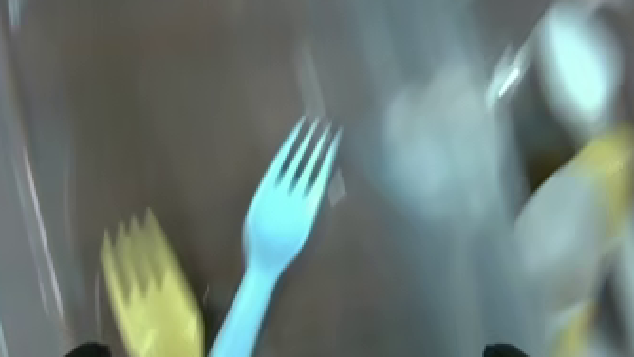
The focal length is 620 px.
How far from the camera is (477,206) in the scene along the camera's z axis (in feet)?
0.821

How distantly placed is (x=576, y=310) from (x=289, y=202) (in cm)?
12.9

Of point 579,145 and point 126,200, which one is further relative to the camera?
point 579,145

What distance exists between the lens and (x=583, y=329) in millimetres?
260

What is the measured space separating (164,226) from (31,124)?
0.058 m

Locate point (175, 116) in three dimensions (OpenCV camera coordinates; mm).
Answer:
(-52, -23, 222)

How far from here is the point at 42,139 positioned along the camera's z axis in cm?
21.1

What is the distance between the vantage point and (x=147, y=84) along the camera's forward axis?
8.67 inches

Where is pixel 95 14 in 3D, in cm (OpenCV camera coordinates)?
(-7.9, -5.9, 21.7)

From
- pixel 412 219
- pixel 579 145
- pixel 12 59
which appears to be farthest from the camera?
pixel 579 145

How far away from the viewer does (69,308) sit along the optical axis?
0.695ft

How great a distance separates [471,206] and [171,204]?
0.118 meters

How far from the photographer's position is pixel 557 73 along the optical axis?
262 millimetres

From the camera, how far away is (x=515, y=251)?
253 millimetres

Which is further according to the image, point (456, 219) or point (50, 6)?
point (456, 219)

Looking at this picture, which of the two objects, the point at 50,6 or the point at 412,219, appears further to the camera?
the point at 412,219

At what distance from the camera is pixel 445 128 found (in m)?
0.248

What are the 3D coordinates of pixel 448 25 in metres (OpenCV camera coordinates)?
(0.054, -0.062, 0.250)

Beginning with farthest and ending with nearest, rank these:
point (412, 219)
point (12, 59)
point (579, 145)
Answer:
1. point (579, 145)
2. point (412, 219)
3. point (12, 59)

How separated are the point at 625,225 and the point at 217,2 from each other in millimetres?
193

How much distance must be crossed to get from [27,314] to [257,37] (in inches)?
5.01

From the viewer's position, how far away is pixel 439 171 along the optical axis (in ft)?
0.810

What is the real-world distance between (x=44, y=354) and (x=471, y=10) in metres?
0.208
